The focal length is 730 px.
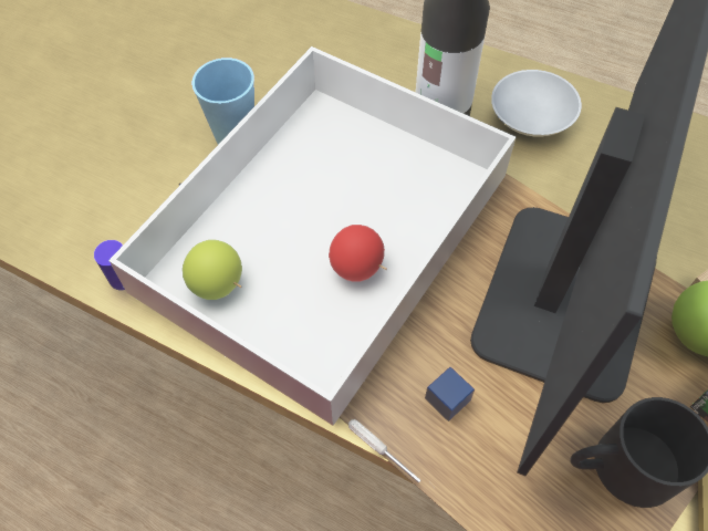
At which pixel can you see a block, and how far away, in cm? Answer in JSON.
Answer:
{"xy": [449, 394], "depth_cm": 76.2}

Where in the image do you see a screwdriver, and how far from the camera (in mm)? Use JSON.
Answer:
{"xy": [376, 445], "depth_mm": 757}

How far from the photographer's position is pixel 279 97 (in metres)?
0.95

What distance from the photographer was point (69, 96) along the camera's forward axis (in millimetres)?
1037

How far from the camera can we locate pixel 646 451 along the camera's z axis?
2.500 feet

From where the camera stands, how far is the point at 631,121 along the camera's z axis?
2.063 feet

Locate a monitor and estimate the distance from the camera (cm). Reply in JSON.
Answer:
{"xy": [599, 242], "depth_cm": 65.3}

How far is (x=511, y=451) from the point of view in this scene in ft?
2.51

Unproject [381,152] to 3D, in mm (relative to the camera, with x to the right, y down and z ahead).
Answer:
(36, -151, 971)

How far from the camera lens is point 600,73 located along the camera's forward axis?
2339 millimetres

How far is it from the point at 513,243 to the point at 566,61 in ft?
5.52

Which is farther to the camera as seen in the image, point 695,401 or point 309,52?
point 309,52

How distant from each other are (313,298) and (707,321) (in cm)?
42.1

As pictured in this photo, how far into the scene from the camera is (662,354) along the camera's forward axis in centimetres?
82.2

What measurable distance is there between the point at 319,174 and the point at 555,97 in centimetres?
34.5

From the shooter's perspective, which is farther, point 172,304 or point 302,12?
point 302,12

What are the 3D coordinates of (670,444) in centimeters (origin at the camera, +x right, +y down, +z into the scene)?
(32.1, 18.2, 75.7)

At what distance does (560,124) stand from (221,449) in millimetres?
1131

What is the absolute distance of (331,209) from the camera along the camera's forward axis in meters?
0.92

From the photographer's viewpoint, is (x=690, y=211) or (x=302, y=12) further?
(x=302, y=12)

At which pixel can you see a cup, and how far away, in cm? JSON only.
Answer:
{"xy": [225, 86], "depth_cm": 95.7}
